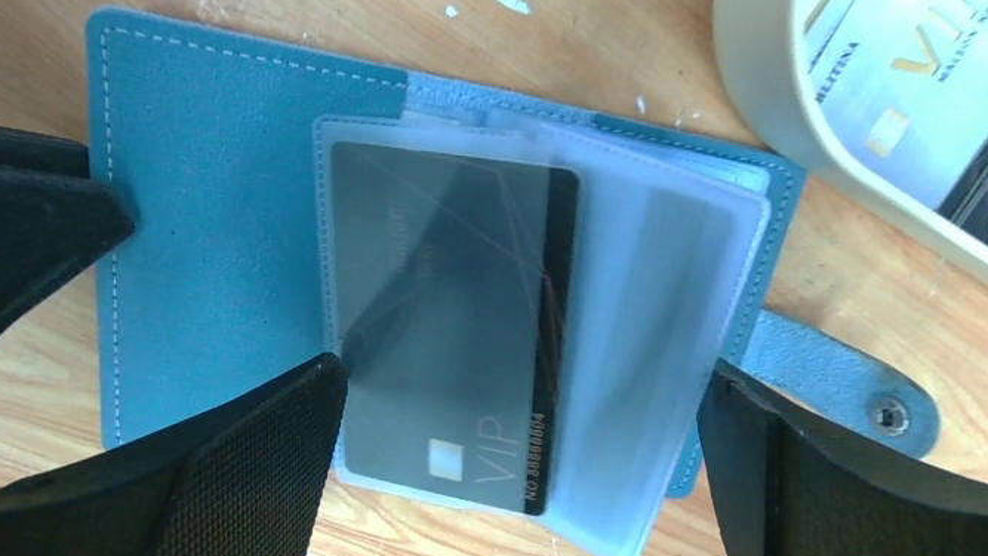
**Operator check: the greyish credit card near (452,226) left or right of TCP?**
left

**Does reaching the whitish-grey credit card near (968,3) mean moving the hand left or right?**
right

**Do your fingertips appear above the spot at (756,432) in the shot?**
yes

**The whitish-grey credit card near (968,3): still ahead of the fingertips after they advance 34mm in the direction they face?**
yes

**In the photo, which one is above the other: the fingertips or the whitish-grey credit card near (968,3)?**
the whitish-grey credit card near (968,3)

